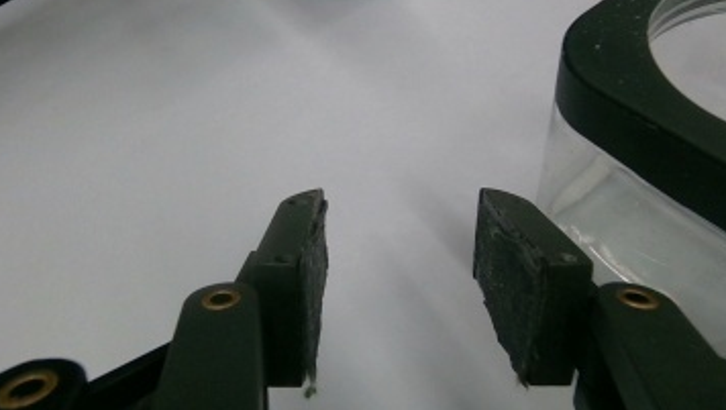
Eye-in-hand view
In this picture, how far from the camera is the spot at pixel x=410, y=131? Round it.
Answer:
Close to 20 centimeters.
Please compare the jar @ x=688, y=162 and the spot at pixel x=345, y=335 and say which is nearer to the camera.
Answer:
The jar @ x=688, y=162 is nearer.
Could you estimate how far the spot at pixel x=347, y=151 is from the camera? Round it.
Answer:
Depth: 20 centimeters.
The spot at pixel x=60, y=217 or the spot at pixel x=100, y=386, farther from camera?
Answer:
Farther: the spot at pixel x=60, y=217
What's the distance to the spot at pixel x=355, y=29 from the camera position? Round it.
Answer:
Looks like 25 centimeters.
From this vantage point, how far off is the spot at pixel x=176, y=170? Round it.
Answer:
It's roughly 22 centimeters from the lens.
